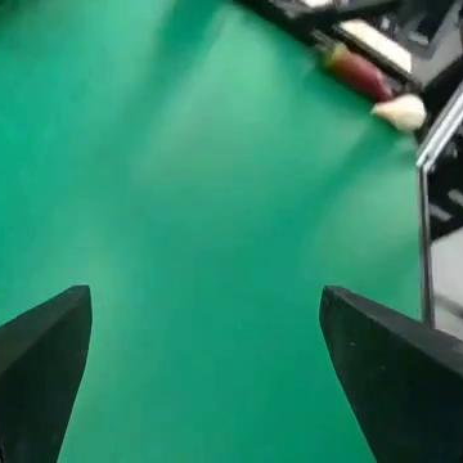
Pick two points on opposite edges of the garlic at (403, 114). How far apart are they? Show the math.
True size ≈ 5.0 cm
Edge pixels: (385, 120), (423, 108)
Size in the image = √((423 - 385)² + (120 - 108)²) = 40 px
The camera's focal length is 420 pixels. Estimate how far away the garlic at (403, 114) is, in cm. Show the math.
Depth = focal length × true size / size in the image = 420 × 5.0 / 40 = 52.5 cm
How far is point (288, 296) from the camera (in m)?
0.37
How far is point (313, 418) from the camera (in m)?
0.32
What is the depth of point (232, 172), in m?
0.41
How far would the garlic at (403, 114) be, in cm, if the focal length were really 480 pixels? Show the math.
Depth = focal length × true size / size in the image = 480 × 5.0 / 40 = 60.0 cm
